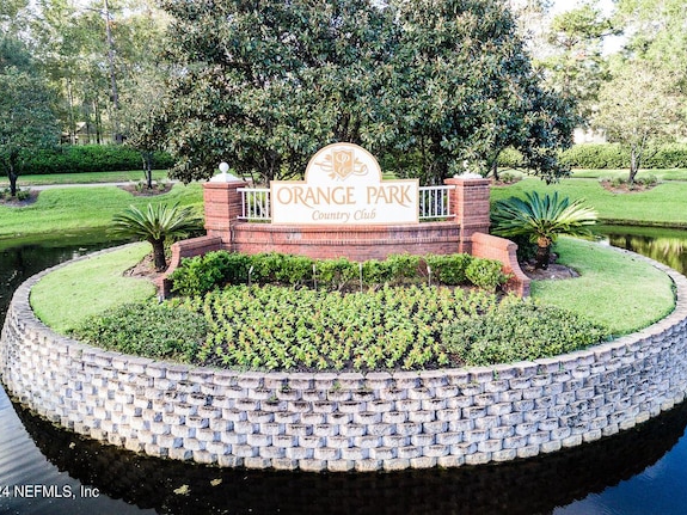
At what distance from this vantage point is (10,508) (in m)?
5.31

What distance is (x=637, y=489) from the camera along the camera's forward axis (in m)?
5.59

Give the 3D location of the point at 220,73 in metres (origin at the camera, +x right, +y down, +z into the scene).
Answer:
(-2.59, -3.87, 12.04)

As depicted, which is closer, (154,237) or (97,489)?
(97,489)

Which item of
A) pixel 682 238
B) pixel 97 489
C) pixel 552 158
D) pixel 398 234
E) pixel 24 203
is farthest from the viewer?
pixel 24 203

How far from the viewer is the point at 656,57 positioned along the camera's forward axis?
30.3m

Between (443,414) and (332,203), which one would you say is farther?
(332,203)

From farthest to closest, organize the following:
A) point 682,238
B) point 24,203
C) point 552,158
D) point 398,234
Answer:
point 24,203, point 682,238, point 552,158, point 398,234

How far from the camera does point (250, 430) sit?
581 centimetres

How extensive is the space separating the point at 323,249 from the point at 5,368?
495 cm

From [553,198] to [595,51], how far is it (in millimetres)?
29617

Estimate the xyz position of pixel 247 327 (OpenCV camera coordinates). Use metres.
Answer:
(-1.21, 0.90, 7.26)

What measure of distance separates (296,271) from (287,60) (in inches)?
194

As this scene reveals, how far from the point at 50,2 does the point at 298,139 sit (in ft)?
115

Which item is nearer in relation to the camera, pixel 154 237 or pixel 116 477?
pixel 116 477

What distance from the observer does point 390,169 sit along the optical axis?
49.6 ft

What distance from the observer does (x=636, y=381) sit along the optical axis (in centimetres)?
667

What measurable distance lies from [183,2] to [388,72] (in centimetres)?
461

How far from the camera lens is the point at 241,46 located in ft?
36.9

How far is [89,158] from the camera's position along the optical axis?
30.2 meters

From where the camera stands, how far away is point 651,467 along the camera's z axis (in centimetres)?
595

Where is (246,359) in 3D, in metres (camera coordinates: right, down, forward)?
(-1.08, 1.13, 6.36)

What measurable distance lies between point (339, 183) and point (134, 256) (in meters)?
4.87
